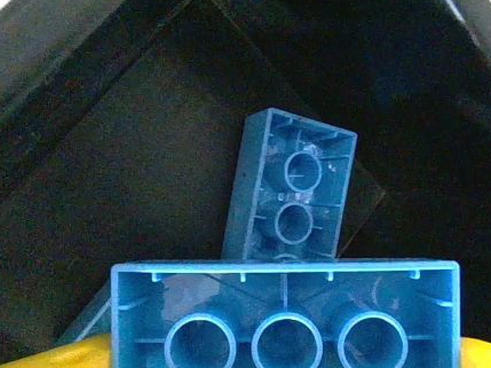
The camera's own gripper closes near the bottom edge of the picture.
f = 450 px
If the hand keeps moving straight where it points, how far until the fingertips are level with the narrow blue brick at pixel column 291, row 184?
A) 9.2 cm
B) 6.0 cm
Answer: B
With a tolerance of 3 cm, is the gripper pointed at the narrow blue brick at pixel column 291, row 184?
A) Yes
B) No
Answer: A
